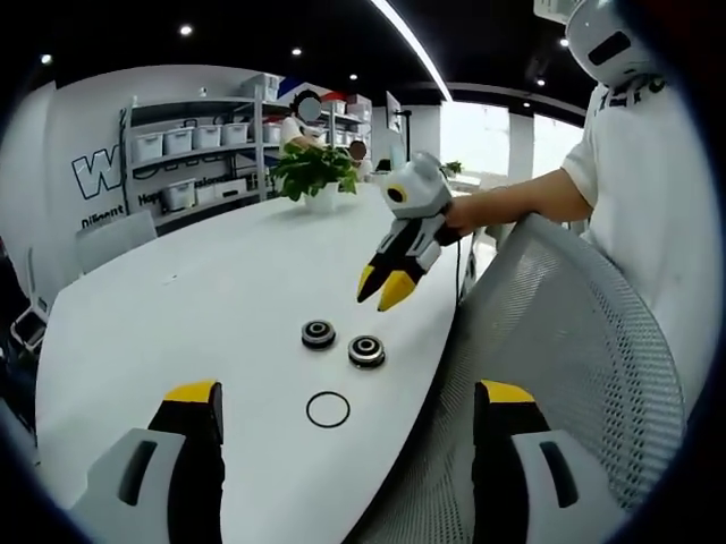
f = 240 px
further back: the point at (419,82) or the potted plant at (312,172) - the point at (419,82)
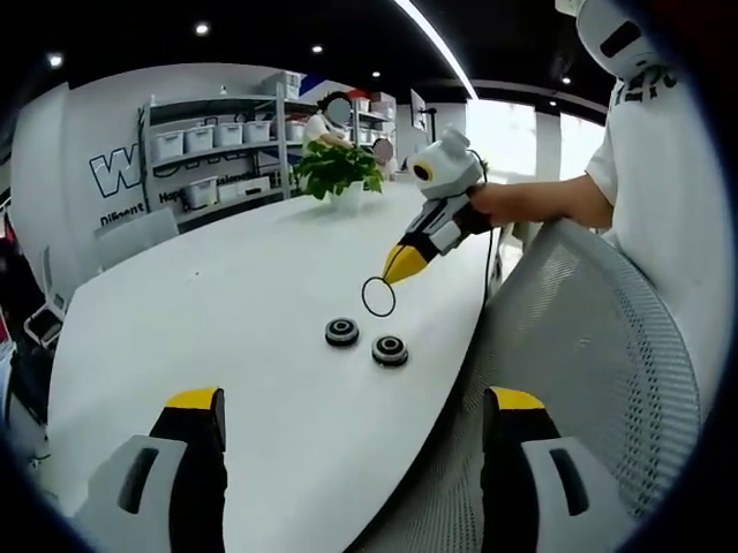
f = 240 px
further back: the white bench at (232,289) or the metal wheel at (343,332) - the white bench
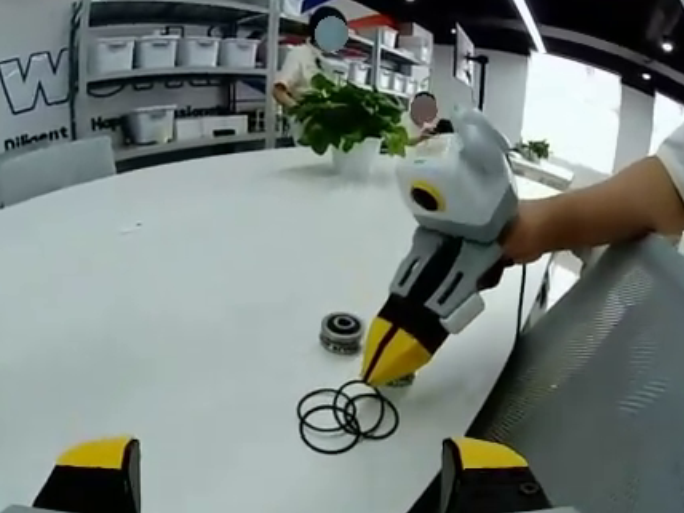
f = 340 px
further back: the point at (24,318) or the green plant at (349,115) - the green plant at (349,115)
